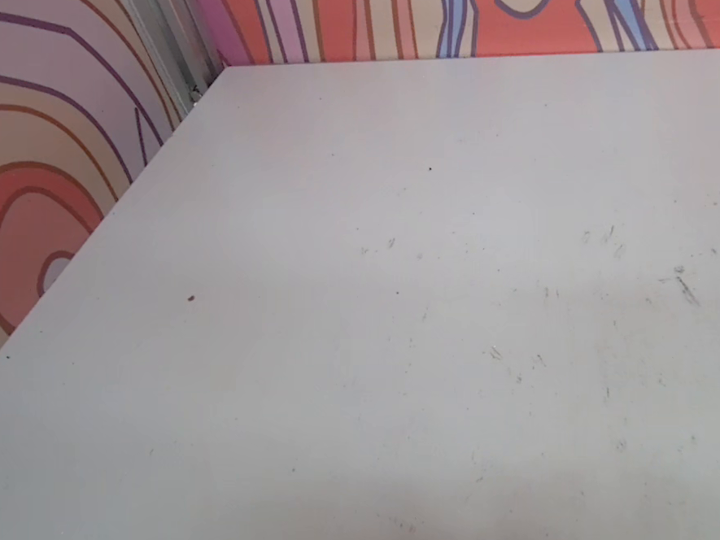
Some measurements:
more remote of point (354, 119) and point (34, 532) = point (354, 119)
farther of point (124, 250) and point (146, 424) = point (124, 250)
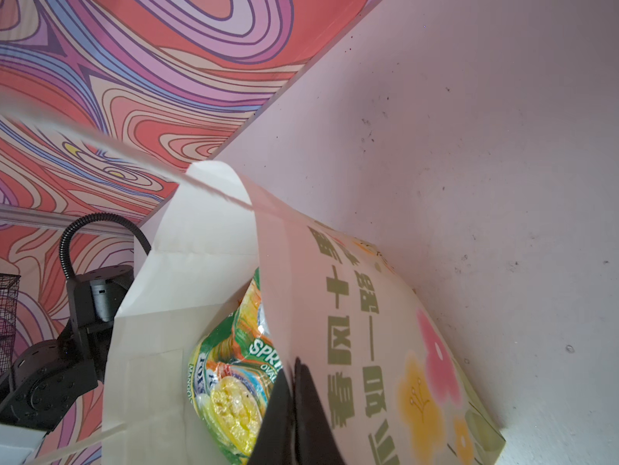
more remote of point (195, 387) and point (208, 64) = point (208, 64)
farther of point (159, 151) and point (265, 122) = point (159, 151)
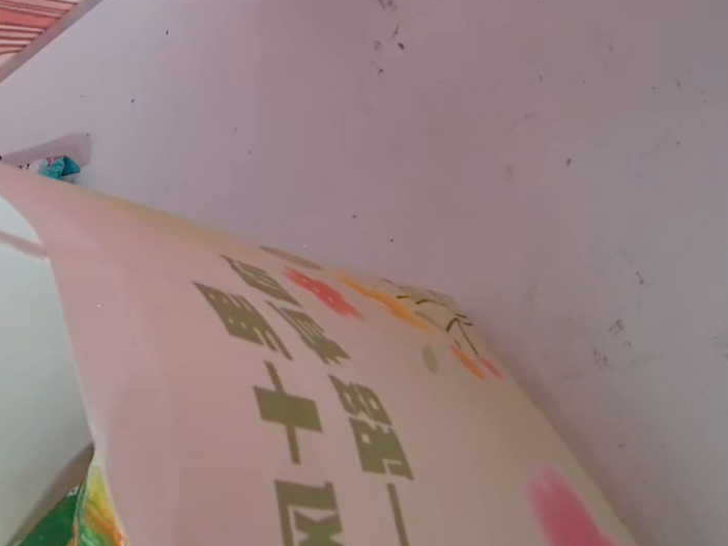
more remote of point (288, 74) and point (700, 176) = point (288, 74)
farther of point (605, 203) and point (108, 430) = point (605, 203)
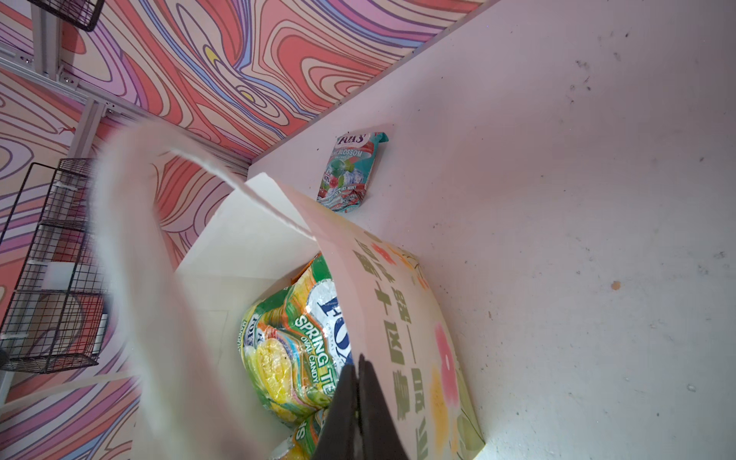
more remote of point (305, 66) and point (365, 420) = point (305, 66)
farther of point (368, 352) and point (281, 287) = point (281, 287)
